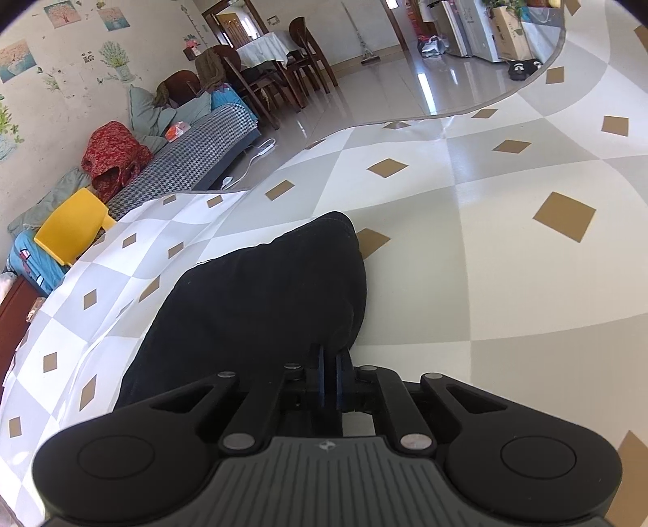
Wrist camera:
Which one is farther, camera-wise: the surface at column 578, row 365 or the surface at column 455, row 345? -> Farther: the surface at column 455, row 345
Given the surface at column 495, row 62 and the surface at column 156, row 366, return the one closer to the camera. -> Going with the surface at column 156, row 366.
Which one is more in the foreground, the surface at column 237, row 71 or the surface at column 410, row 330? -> It looks like the surface at column 410, row 330 is nearer.
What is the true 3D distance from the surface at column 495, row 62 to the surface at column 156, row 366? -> Approximately 255.1 cm.
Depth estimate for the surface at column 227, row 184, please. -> Approximately 152.8 cm.
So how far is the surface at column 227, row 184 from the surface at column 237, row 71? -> It's about 101.3 cm.
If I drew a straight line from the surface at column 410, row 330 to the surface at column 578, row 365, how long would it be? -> I'd say 10.4 cm.
